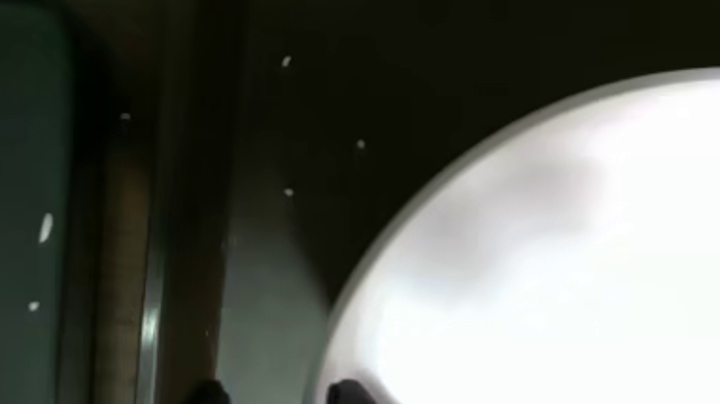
Operator: What's the as-the-crow-flies distance from pixel (579, 329) to pixel (371, 244)?
(A) 8 centimetres (B) 5 centimetres
Robot: (B) 5 centimetres
Operator: i need the depth for pixel (533, 123)
(A) 14 centimetres (B) 8 centimetres
Robot: (A) 14 centimetres
Operator: Depth of pixel (371, 244) from the viewer?
(A) 9 centimetres (B) 14 centimetres
Robot: (B) 14 centimetres
Operator: Please report the distance between the lens and pixel (70, 323).
(A) 7 centimetres (B) 13 centimetres (C) 51 centimetres (D) 26 centimetres
Robot: (B) 13 centimetres
